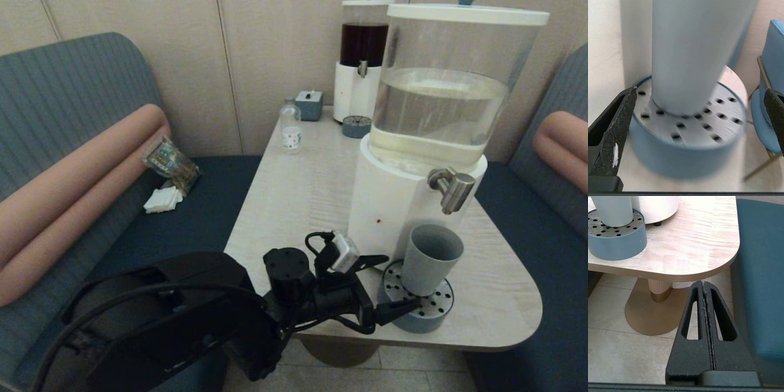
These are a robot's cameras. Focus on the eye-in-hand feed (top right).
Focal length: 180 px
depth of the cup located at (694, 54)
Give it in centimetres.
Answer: Estimated at 12.6cm.
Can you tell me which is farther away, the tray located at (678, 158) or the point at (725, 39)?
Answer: The more distant is the tray located at (678, 158).
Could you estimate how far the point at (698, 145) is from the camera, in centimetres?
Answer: About 14.5cm.
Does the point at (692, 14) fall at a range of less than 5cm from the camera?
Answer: no
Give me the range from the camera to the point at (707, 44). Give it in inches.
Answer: Around 4.8in.
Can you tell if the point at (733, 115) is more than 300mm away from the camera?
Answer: no
